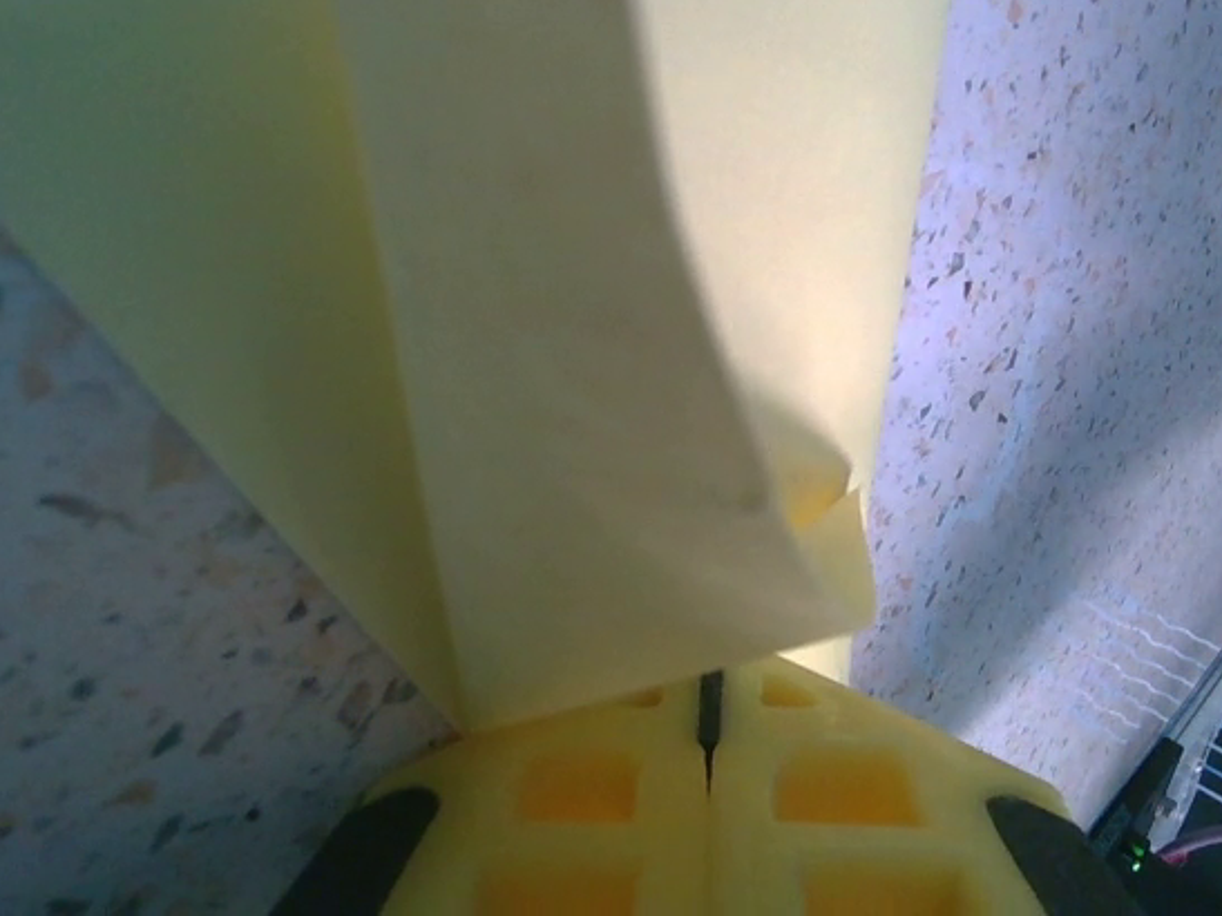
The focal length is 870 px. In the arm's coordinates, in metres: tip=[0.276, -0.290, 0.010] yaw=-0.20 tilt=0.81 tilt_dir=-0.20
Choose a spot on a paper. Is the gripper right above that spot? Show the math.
Paper: pixel (541, 369)
Spot straight below the gripper: (691, 685)
Offset right in the image ≈ -0.017 m
Offset up in the image ≈ 0.045 m
Image right, in the arm's axes = (cos(yaw), sin(yaw)) = (cos(-0.20), sin(-0.20)) = (0.980, -0.199)
Image up, in the arm's axes = (-sin(yaw), cos(yaw)) = (0.199, 0.980)
Move = offset right × image right + offset up × image up = -0.017 × (0.980, -0.199) + 0.045 × (0.199, 0.980) = (-0.008, 0.047) m
Goal = tip + move = (0.276, -0.290) + (-0.008, 0.047) = (0.268, -0.243) m
Distance to move = √((-0.008)² + 0.047²) = 0.048 m
Lined up (within 0.02 m)? 0.048 ≥ 0.02, so no
